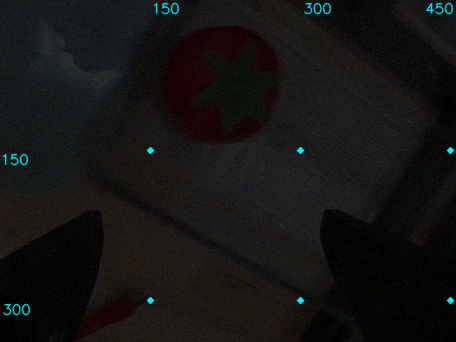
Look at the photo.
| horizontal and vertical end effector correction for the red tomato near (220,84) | 1 cm right, 3 cm up |
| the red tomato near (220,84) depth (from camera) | 17 cm |
